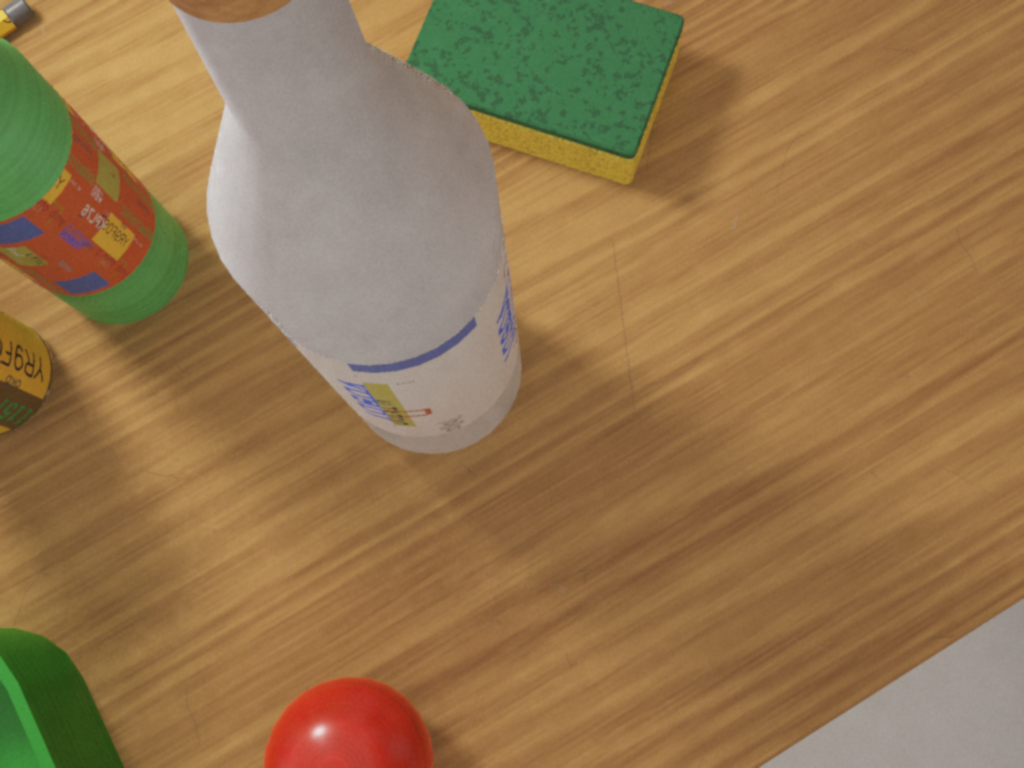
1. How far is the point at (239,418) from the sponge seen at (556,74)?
0.203 meters
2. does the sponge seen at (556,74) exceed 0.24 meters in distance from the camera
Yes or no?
Yes
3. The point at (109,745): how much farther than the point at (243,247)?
0.164 meters
